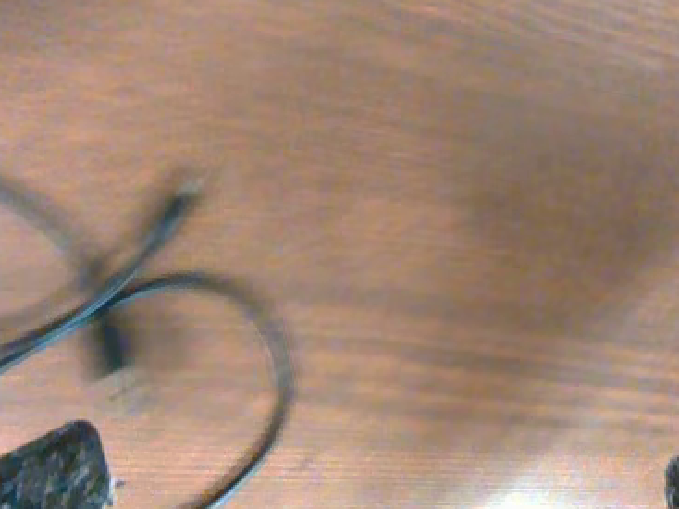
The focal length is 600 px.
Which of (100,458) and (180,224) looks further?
(180,224)

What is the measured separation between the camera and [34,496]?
8.1 cm

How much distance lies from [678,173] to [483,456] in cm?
16.5

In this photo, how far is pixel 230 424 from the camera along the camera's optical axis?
0.750 ft

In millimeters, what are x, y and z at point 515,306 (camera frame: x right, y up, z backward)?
(77, -23, -255)

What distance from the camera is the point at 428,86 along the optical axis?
0.249 metres

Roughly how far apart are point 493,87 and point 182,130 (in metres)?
0.130

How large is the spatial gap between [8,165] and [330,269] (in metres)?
0.117

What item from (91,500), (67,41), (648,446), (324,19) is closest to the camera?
(91,500)

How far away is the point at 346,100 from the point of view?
0.793 feet

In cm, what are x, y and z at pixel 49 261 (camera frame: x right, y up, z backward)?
(-9.9, -0.2, -21.7)

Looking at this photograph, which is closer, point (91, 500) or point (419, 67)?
point (91, 500)

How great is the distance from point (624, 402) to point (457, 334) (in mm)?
91

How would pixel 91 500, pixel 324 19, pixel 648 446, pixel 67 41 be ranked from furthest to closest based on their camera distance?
pixel 648 446
pixel 324 19
pixel 67 41
pixel 91 500

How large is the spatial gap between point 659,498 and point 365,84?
233mm

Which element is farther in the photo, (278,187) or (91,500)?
(278,187)

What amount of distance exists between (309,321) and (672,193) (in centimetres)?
18.5

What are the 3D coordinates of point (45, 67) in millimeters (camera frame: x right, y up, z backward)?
(-101, 65, -219)

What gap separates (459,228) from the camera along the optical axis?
0.251 m

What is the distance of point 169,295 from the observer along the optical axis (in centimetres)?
22.5

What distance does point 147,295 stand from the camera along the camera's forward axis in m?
0.224

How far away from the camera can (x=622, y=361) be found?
0.874 ft

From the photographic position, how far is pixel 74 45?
0.221 m
